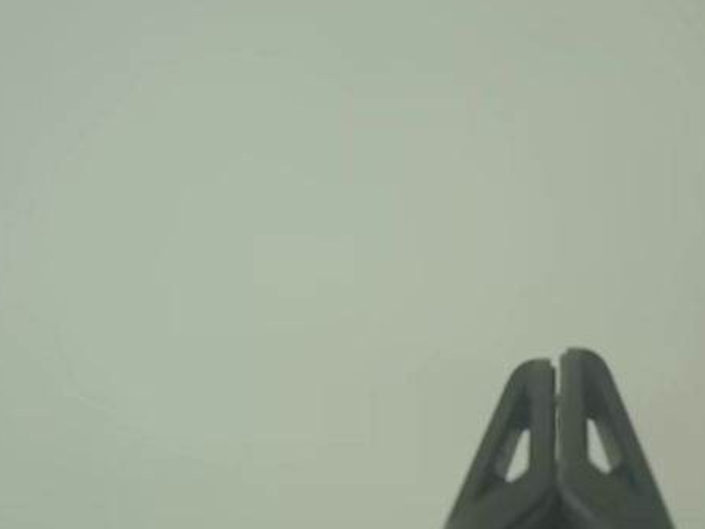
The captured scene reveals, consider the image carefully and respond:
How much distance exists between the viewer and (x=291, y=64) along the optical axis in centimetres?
65.2

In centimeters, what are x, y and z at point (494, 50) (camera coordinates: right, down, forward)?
(11.3, -17.4, 62.6)

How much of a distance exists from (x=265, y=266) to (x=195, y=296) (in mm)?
72

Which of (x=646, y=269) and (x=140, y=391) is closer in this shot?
(x=646, y=269)

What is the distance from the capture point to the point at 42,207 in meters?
0.731

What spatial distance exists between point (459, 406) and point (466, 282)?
0.145m

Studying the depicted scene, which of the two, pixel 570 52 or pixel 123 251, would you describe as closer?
pixel 570 52

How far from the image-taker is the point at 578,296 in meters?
0.717

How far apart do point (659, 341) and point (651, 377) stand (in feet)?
0.146

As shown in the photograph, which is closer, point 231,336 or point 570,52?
point 570,52

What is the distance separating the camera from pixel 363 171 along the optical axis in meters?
0.686

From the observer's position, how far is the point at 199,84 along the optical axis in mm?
668

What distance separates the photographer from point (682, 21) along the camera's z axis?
0.593 metres

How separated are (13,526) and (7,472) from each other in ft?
0.253

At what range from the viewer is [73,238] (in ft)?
2.437

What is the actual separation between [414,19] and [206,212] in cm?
24.6

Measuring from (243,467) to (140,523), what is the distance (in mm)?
139

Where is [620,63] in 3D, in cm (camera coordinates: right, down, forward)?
(21.7, -16.9, 61.5)

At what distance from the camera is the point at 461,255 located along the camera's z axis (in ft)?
2.333

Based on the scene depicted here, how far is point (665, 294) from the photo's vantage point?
2.315 ft

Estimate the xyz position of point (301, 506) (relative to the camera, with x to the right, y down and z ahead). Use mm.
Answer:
(-56, 264, 867)
